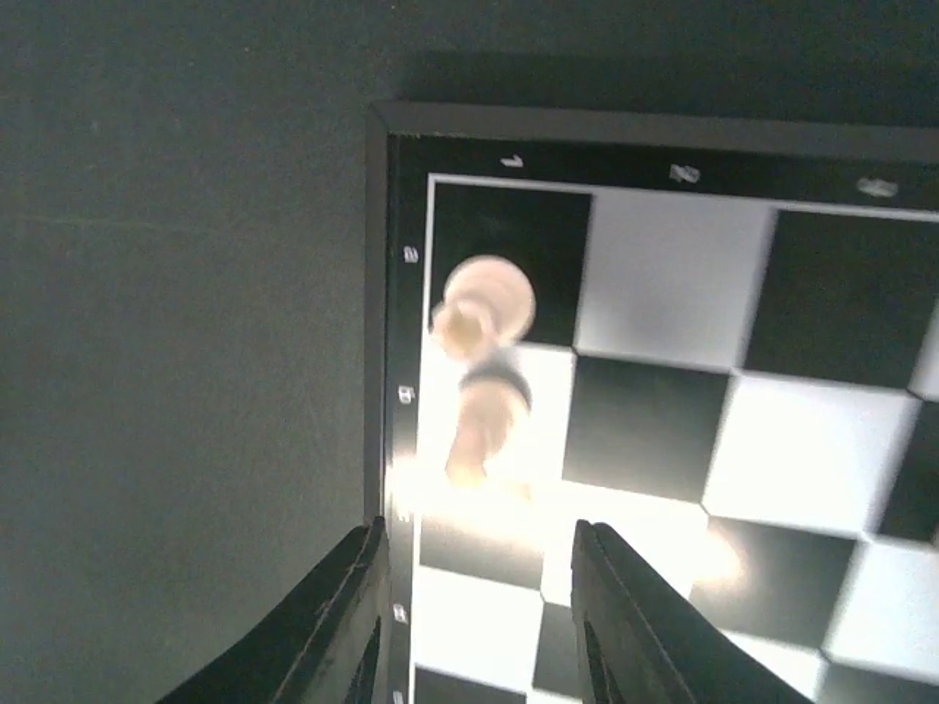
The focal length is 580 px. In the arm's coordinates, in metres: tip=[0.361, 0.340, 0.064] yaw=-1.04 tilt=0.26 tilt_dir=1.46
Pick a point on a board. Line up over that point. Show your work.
Board: at (725, 363)
Where the gripper would land: (512, 456)
Error right in the picture ≈ 0.041 m
Error up in the picture ≈ 0.025 m
Picture right, in the arm's axes = (cos(yaw), sin(yaw)) = (cos(-1.04), sin(-1.04)) = (0.506, -0.862)
Picture up, in the arm's axes = (-sin(yaw), cos(yaw)) = (0.862, 0.506)
Move = error right × picture right + error up × picture up = 0.041 × (0.506, -0.862) + 0.025 × (0.862, 0.506) = (0.042, -0.023) m
Goal = tip + move = (0.361, 0.340) + (0.042, -0.023) = (0.403, 0.317) m
Distance to move = √(0.042² + (-0.023)²) = 0.048 m
Lined up already (within 0.02 m)? 0.048 ≥ 0.02, so no
